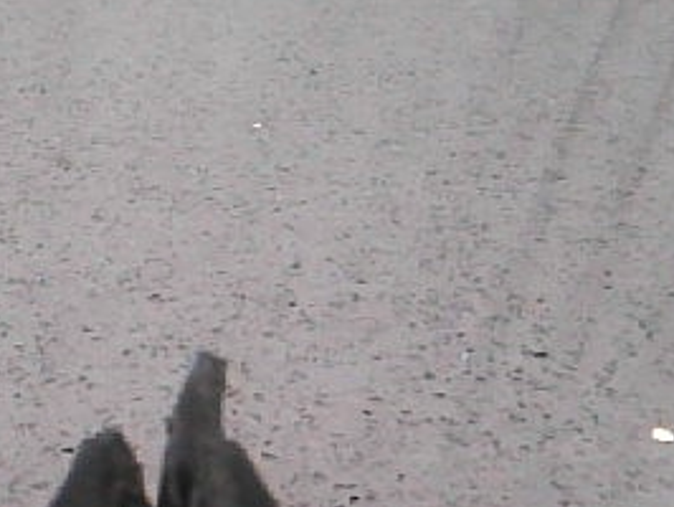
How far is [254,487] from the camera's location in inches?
3.80

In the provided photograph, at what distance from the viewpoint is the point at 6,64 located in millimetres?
437

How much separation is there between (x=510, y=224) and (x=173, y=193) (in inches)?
3.78

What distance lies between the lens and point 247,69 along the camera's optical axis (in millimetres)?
459

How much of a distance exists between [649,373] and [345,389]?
72 mm

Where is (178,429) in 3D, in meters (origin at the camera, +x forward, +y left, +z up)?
(0.114, 0.015, -0.016)

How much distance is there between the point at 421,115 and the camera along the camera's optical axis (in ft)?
1.421

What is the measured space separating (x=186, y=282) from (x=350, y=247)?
50 mm

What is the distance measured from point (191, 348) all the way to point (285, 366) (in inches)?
0.87

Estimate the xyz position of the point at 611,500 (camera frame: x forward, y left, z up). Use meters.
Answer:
(0.252, -0.053, -0.048)

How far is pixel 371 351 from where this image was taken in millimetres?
291

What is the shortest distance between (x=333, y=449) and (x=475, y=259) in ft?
0.325

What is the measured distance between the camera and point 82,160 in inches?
14.56

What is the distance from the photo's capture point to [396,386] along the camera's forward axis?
0.913 ft

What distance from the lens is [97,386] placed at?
26.4 centimetres

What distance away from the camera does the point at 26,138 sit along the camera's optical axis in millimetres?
381

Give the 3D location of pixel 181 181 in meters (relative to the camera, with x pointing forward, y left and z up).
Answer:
(0.364, 0.046, 0.021)

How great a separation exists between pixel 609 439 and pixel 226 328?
8.8 cm
